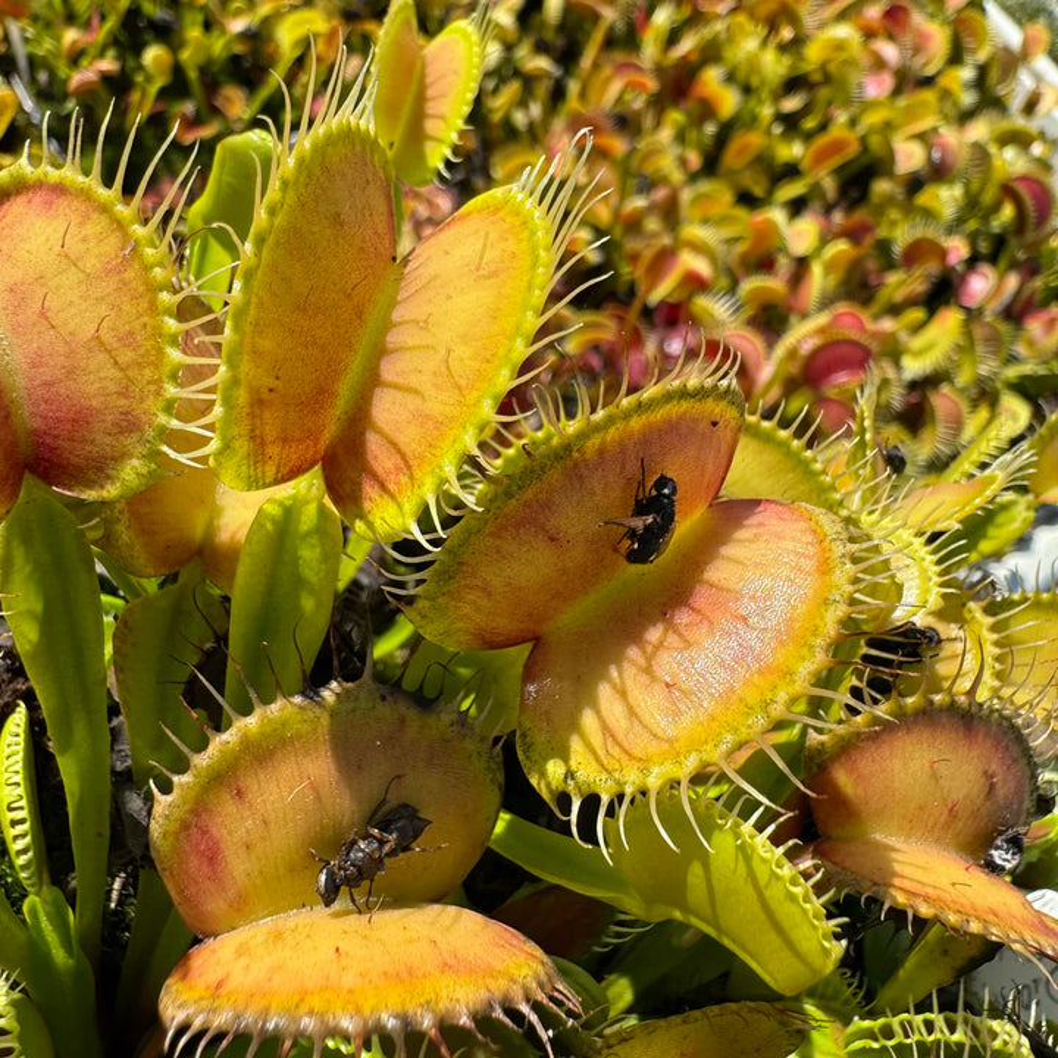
- what depth is the yellow-green lobe at <356, 973> at
Use cm. A rough figure will do.
- 9 cm
- what depth is the black fly at <371, 850> at
Use cm. A rough figure will do.
- 9 cm
- Point <241, 337>: less than 5.9 cm from camera?
- no
- Estimate depth: point <244, 888>. Use cm. A rough figure will do.
- 10 cm
